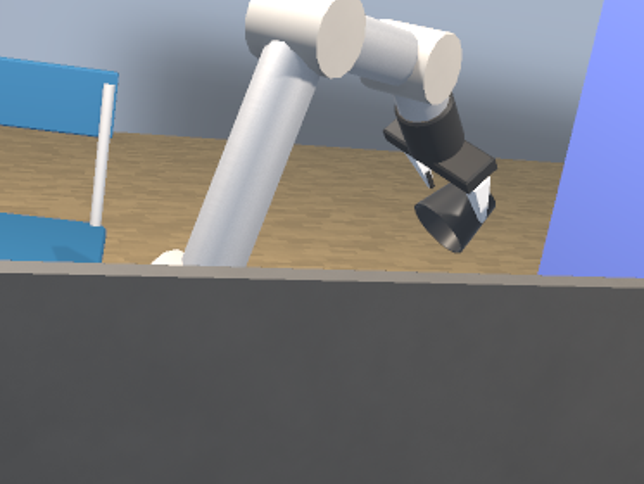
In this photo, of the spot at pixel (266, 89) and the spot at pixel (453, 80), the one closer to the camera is the spot at pixel (266, 89).
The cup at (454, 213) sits 4.7 ft from the camera.
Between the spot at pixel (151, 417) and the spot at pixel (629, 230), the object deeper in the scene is the spot at pixel (629, 230).
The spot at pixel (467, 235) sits 4.8 ft from the camera.
